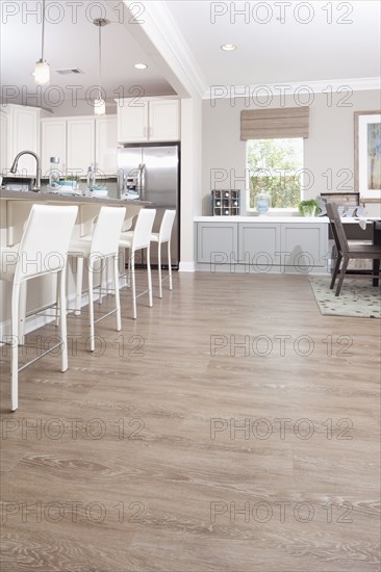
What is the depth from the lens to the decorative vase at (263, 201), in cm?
679.5
